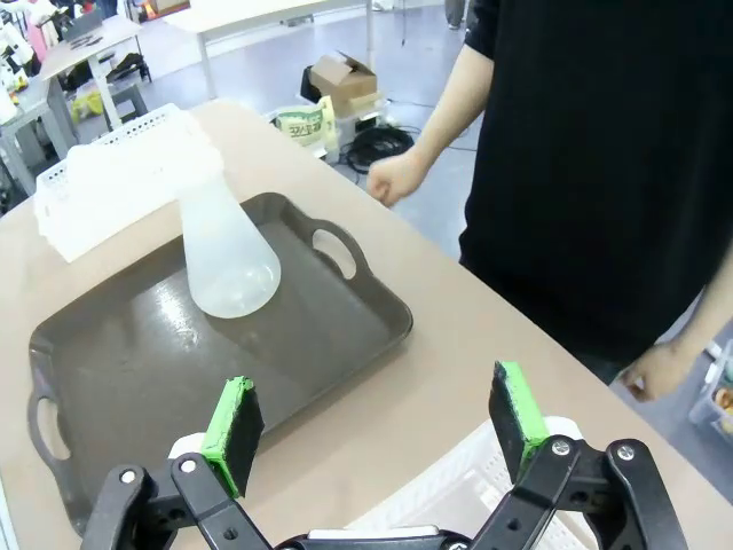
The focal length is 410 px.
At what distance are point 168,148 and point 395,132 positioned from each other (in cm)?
173.3

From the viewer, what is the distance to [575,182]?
38.9 centimetres

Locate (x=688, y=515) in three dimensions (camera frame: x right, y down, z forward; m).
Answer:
(0.306, 0.219, 0.263)

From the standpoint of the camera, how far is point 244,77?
3071 millimetres

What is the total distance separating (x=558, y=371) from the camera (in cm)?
37.9

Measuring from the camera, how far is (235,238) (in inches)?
14.90

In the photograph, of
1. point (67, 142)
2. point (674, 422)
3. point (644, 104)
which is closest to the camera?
point (644, 104)

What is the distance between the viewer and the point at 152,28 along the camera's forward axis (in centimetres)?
501.0

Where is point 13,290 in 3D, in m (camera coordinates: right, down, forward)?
(-0.552, 0.008, 0.476)

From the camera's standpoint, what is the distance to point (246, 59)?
11.207ft

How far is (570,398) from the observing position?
360 mm

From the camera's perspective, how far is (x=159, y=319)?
0.433 m

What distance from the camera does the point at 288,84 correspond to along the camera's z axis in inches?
114.25

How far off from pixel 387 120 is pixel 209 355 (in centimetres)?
216.5

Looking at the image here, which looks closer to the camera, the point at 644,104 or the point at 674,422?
the point at 644,104

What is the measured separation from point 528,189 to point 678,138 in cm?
18.9

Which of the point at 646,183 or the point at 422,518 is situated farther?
the point at 646,183

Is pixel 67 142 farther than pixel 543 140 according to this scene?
Yes

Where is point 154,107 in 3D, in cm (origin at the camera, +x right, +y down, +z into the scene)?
(-174.4, -145.1, 286.0)

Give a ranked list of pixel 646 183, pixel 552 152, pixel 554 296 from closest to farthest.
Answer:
pixel 646 183 → pixel 552 152 → pixel 554 296

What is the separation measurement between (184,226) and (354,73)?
203.2cm

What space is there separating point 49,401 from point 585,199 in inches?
24.92

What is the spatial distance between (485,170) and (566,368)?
0.268 metres
